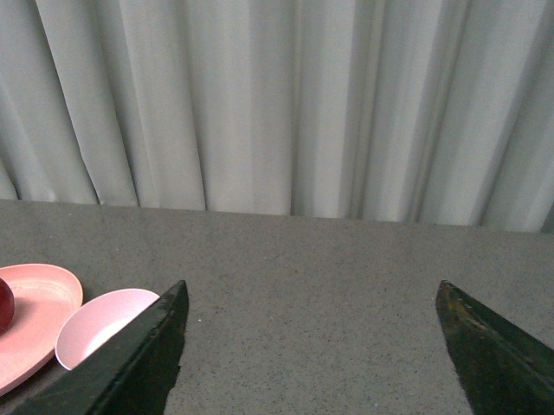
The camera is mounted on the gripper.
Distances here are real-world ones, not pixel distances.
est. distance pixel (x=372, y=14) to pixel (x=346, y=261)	391 mm
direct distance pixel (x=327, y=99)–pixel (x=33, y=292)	538 mm
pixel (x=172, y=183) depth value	677 mm
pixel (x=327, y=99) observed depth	576 mm
